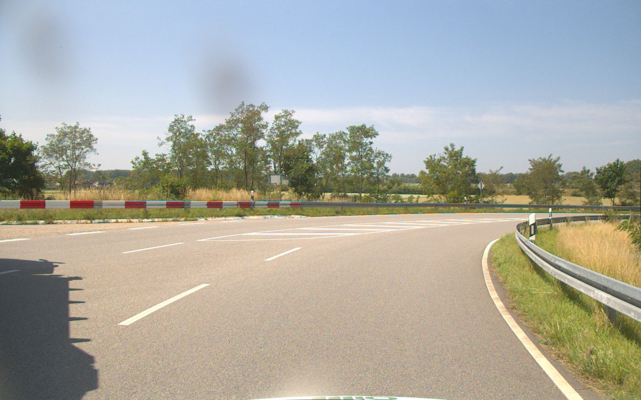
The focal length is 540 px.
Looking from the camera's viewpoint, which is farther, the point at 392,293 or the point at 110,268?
the point at 110,268

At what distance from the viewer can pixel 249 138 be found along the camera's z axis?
39312 mm

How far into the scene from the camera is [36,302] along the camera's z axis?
703 centimetres

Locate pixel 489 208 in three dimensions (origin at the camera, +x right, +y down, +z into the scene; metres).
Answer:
(14.68, 1.01, 48.25)

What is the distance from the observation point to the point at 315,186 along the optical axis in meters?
41.8

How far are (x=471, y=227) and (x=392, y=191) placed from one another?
1629 cm

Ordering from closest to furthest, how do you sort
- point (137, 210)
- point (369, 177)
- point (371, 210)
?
point (137, 210) → point (371, 210) → point (369, 177)

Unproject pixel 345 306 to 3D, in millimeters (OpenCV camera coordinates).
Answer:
(281, 1470, 7594)

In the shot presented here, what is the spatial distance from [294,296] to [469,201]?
167 ft

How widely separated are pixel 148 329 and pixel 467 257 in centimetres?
1059

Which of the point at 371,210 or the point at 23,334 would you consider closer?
the point at 23,334

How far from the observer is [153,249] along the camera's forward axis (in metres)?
13.6

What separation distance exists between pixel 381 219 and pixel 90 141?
19.4m

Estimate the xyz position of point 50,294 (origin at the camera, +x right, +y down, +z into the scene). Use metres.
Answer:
(-3.84, 1.30, 7.52)

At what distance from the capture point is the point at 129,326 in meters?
6.00

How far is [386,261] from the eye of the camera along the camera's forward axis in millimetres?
13126

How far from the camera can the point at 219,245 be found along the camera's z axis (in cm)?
1499

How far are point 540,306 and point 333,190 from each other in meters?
37.0

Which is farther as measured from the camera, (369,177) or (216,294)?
(369,177)

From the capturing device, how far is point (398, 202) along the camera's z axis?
156ft

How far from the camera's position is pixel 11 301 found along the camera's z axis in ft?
23.0

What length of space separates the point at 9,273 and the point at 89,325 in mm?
4134

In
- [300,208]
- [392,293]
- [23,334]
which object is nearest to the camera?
[23,334]
